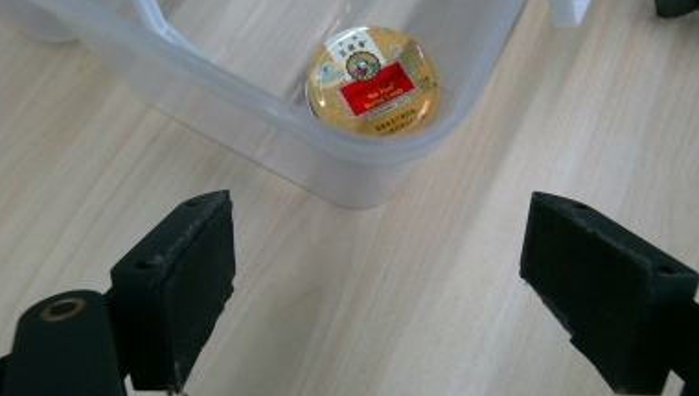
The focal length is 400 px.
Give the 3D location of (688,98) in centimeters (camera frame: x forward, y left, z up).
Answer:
(24.7, -21.0, 6.2)

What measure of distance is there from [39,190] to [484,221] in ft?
0.793

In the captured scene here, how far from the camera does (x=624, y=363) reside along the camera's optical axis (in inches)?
2.75

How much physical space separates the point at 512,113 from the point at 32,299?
0.279m

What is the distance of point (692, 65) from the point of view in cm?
25.3

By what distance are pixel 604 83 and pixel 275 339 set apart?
246mm

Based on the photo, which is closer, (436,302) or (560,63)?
(436,302)

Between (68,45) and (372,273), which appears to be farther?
(68,45)

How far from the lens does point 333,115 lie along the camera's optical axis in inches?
8.00

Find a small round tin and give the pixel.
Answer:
(372,80)

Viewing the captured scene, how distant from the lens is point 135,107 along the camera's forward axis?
0.742 ft

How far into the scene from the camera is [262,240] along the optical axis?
211 millimetres

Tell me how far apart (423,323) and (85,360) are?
17.4 cm

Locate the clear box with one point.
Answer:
[230, 107]

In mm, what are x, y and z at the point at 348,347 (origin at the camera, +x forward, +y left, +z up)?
(201, 1, -74)

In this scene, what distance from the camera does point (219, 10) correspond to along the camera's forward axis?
246 millimetres

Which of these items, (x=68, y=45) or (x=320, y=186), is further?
(x=68, y=45)

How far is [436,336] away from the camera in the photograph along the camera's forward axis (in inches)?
8.04

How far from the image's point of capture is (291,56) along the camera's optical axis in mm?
239
